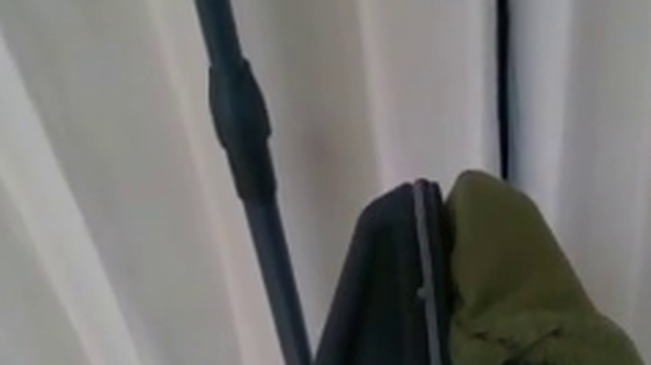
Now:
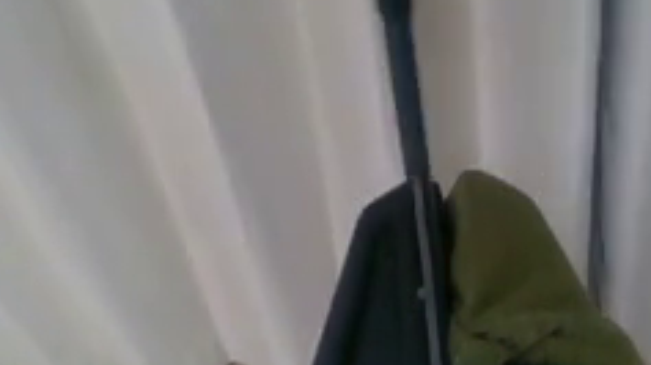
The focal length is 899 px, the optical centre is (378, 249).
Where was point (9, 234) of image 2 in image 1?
out of view
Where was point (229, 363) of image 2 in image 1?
out of view
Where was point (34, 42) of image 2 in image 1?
out of view
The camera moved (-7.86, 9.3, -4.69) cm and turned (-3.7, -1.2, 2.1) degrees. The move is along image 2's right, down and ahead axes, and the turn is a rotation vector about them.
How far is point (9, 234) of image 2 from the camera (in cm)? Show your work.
In image 1: out of view, so can't triangulate
Depth ≈ 110.3 cm
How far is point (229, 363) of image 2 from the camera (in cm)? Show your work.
In image 1: out of view, so can't triangulate
Depth ≈ 136.4 cm
